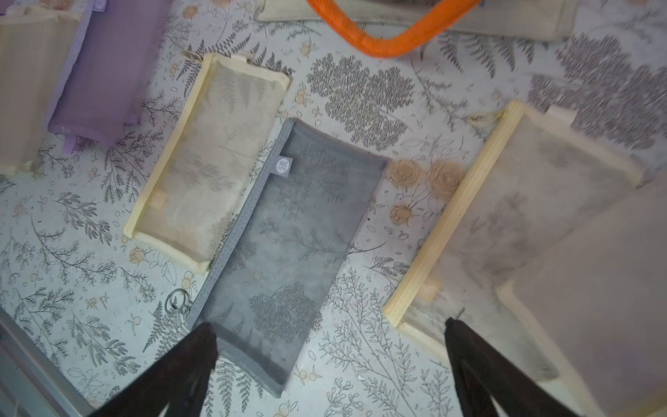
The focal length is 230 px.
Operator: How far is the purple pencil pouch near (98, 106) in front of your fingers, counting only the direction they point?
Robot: About 25.2 cm
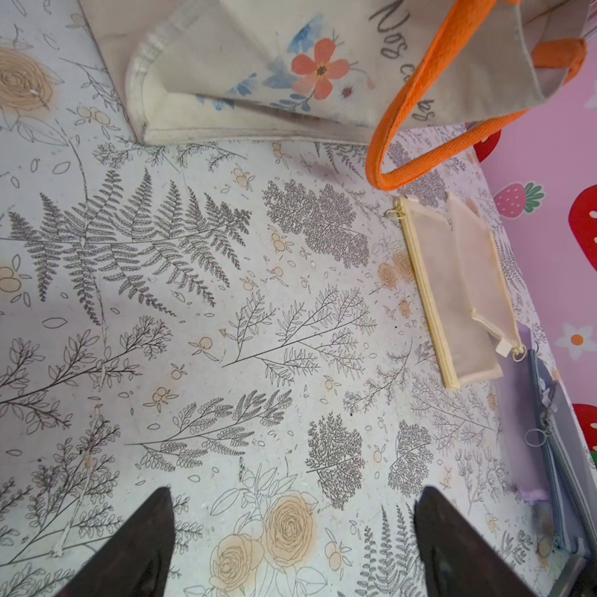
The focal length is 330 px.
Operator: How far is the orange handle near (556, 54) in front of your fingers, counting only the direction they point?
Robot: About 24.1 cm
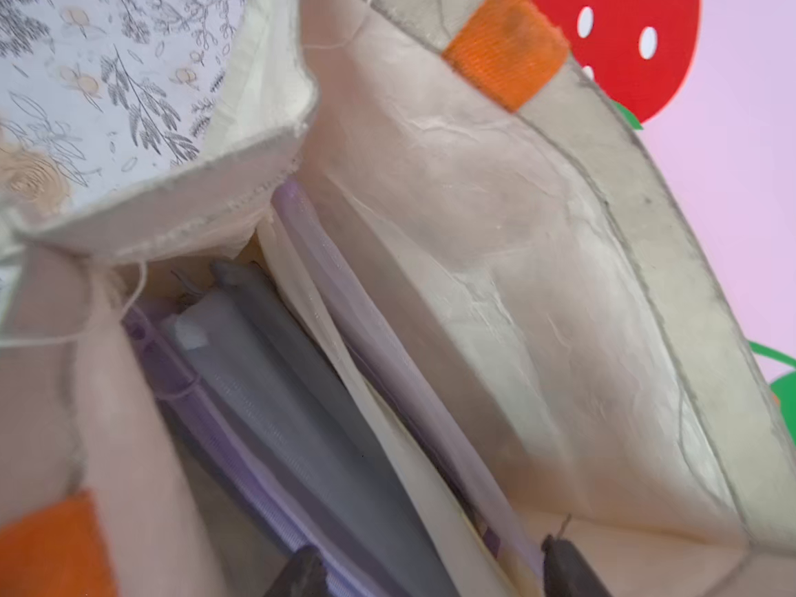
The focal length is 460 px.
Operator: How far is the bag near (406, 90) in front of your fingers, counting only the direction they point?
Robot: About 13.7 cm
